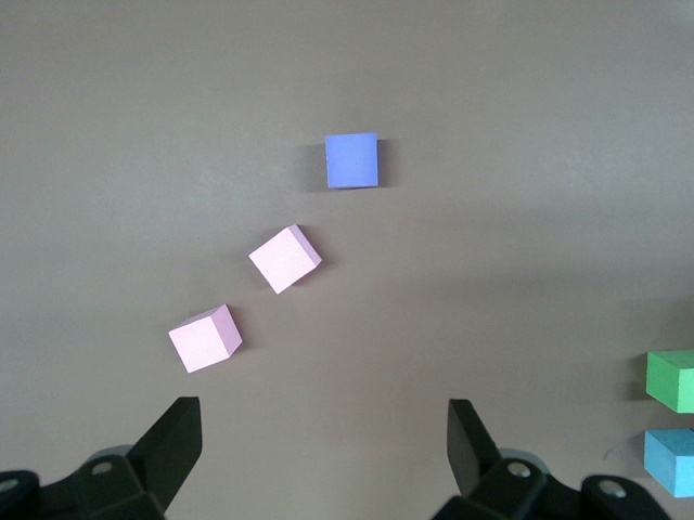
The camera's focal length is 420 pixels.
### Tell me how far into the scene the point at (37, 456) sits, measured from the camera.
0.64 metres

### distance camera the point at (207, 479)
0.63 metres

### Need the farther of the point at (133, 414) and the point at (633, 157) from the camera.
the point at (133, 414)

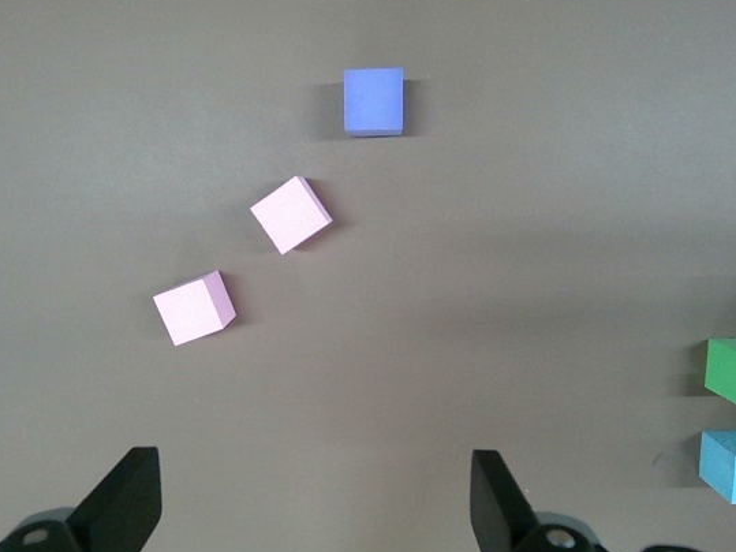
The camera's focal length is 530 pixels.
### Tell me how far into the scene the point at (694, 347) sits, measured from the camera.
0.64 metres

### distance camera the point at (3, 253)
0.63 metres

